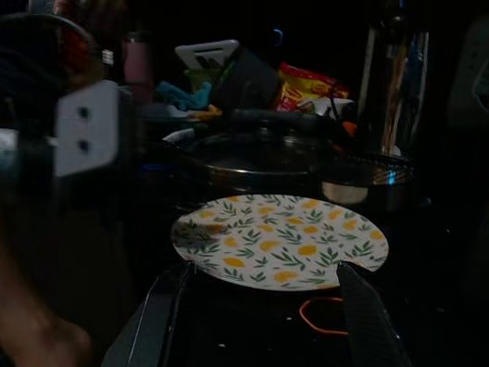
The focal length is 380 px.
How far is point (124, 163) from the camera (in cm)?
20.3
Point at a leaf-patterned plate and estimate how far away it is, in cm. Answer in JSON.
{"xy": [259, 241], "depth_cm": 32.9}
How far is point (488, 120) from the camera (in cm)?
42.8
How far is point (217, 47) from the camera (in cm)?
97.5
